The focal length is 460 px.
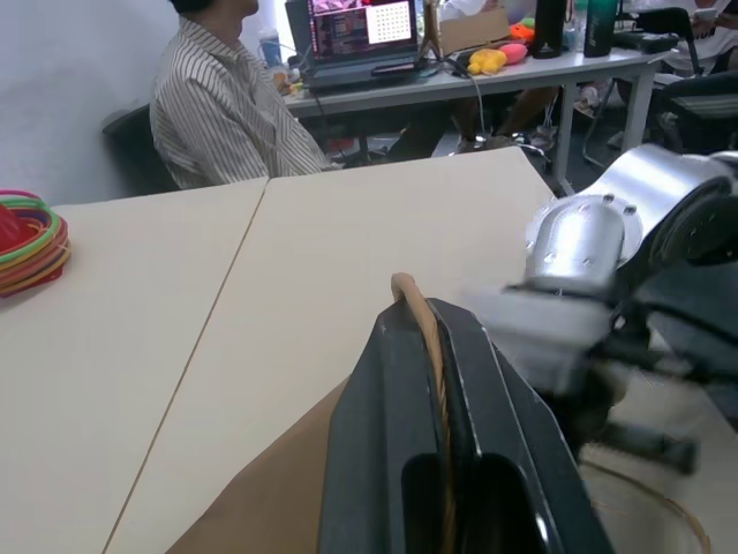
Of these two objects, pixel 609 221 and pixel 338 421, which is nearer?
pixel 338 421

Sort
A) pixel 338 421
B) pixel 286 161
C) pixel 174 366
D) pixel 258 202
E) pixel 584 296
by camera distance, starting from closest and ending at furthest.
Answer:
1. pixel 338 421
2. pixel 584 296
3. pixel 174 366
4. pixel 258 202
5. pixel 286 161

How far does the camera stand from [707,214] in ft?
0.809

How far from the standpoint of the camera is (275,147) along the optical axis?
0.973m

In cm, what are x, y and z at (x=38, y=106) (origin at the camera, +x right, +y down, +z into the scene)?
(-64.8, -33.8, 88.0)

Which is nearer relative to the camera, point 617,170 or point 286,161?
point 617,170

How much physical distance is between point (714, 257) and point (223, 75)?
86.5 cm

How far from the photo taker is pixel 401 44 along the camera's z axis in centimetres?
123.8

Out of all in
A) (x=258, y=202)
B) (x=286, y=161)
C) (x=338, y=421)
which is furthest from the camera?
(x=286, y=161)

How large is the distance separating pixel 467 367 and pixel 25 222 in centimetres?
74.7

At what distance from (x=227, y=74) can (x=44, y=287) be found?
0.543 m

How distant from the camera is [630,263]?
217mm

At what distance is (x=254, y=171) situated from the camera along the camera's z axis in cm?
93.0

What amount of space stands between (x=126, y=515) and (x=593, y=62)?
126.5cm

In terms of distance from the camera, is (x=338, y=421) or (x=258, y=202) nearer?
(x=338, y=421)

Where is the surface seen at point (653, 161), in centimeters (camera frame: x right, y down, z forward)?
(15.4, -6.4, 24.4)

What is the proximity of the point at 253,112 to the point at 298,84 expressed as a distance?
0.388 m

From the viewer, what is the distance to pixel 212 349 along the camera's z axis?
0.420 metres

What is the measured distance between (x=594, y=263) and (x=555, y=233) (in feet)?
0.095

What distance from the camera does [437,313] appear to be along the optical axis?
81 millimetres

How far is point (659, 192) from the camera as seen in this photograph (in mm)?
236

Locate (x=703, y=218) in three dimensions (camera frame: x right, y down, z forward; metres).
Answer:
(0.184, -0.033, 0.247)

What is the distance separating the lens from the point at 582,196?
0.246m
